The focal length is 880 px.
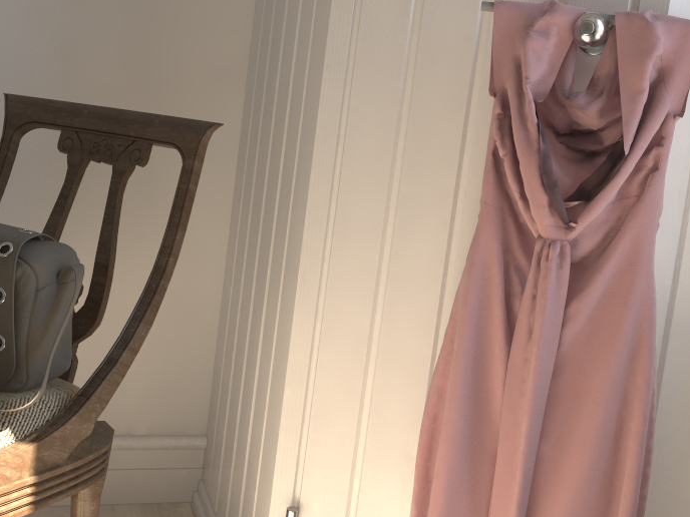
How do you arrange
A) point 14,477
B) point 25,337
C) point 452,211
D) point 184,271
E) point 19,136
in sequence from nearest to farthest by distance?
point 14,477 → point 25,337 → point 452,211 → point 19,136 → point 184,271

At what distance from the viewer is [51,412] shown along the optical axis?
1267mm

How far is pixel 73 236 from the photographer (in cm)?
193

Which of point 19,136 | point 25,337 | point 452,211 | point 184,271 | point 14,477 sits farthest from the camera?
point 184,271

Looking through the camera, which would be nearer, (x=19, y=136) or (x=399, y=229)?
(x=399, y=229)

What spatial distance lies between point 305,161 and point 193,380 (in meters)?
0.80

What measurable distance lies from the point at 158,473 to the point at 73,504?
649 millimetres

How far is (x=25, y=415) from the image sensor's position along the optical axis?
122cm

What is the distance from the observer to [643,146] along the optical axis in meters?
1.15

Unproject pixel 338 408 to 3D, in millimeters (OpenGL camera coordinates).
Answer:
(-10, -240, -1438)

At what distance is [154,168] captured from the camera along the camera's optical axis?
1.95m

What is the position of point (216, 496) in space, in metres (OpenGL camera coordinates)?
(-0.27, -0.51, -1.94)

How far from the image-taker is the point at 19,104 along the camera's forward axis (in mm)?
1605

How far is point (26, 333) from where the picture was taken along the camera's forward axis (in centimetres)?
124

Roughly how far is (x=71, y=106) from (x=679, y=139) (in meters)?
1.03

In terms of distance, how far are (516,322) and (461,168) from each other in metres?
0.25

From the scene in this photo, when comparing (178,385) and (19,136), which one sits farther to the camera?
(178,385)

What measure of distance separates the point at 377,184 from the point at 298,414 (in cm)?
40

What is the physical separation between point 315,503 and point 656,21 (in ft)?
2.99

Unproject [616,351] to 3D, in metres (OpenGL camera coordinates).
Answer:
(0.37, -0.13, -1.20)

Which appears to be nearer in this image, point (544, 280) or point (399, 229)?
point (544, 280)

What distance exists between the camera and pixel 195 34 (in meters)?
1.92

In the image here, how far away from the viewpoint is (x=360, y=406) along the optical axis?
1422 mm
